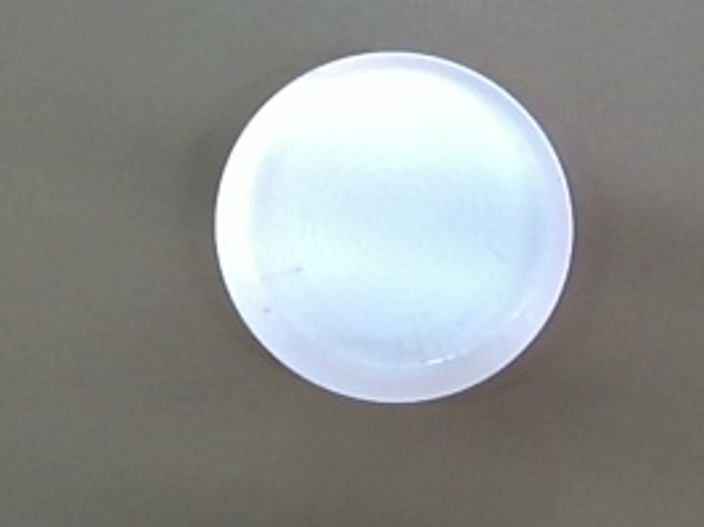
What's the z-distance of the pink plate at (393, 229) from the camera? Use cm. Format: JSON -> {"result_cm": 54.7}
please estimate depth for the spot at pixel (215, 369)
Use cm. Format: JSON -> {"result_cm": 57.9}
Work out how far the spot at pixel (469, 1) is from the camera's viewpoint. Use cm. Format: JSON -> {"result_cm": 51.8}
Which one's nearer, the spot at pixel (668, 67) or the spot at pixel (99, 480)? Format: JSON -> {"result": "spot at pixel (668, 67)"}
